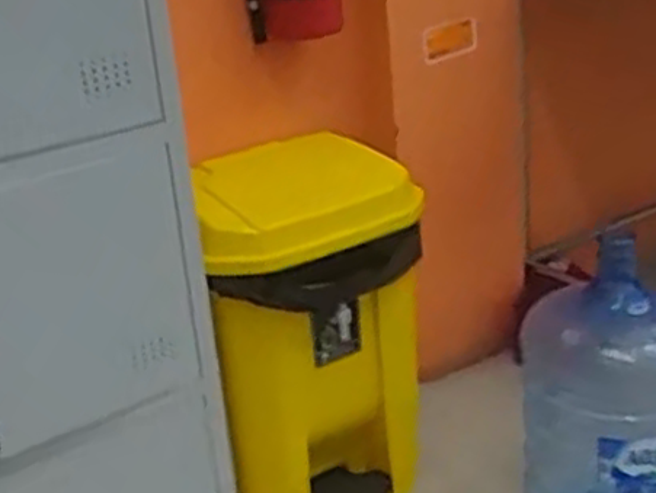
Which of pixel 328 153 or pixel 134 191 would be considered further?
pixel 328 153

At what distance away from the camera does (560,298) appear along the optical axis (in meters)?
1.349

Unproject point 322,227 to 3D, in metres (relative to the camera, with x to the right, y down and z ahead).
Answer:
(-0.009, -0.027, 1.331)

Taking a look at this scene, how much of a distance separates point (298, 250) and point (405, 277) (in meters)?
0.207

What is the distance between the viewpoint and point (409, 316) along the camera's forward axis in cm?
148.4

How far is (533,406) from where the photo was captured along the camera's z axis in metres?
1.445

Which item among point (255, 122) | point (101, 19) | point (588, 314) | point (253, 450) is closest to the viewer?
point (101, 19)

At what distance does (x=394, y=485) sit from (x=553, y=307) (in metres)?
0.420

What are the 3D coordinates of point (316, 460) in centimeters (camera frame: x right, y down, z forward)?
(-2.0, 33.5, 150.8)

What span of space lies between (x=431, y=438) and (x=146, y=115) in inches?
34.26

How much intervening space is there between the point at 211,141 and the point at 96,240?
1.967ft

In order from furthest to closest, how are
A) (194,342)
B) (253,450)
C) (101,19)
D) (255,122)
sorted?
(255,122)
(253,450)
(194,342)
(101,19)

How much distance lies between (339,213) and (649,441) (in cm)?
50.5

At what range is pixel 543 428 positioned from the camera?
1.453m

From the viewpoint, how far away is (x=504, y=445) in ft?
5.288

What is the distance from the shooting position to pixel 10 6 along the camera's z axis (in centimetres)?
116.4

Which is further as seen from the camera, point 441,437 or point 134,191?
point 441,437

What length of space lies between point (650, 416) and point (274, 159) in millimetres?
638

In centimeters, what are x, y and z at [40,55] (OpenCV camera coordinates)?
(-35.5, -23.5, 113.2)

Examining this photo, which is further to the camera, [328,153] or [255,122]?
[255,122]

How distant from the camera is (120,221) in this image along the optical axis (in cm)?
117.4

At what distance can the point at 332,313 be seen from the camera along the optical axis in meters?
1.416

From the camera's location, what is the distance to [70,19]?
1122 mm
